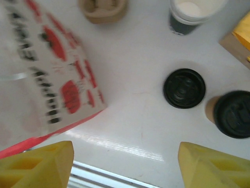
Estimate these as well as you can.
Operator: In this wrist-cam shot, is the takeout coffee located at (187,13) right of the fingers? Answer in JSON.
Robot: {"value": true}
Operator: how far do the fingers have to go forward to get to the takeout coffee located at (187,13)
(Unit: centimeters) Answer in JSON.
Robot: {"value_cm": 21.8}
